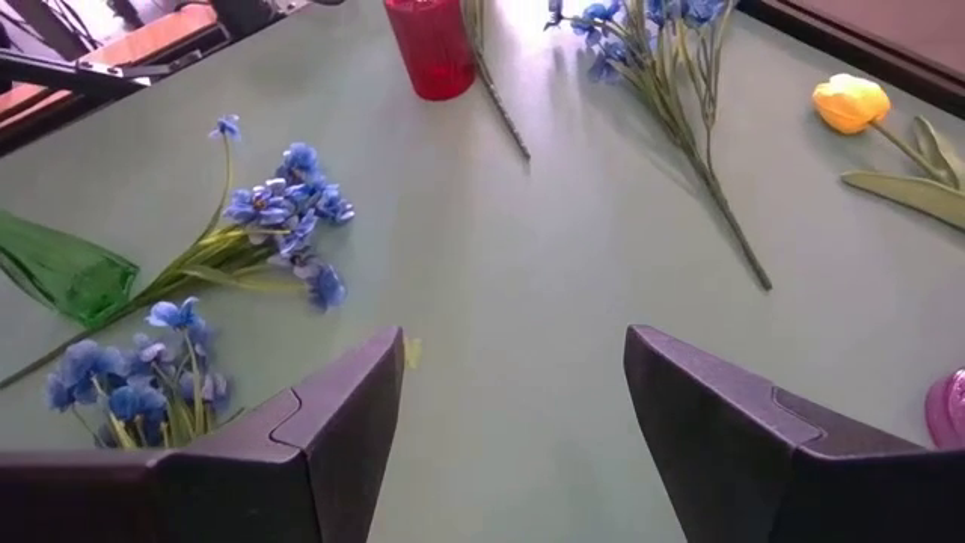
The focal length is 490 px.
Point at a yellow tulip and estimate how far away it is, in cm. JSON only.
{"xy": [852, 104], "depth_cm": 32.8}
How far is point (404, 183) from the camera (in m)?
0.396
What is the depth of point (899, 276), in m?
0.286
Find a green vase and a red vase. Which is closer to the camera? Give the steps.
Green vase: at (62, 269), depth: about 34.2 cm
Red vase: at (433, 53), depth: about 40.4 cm
Depths: 34.2 < 40.4
Closer: green vase
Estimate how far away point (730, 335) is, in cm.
28.6
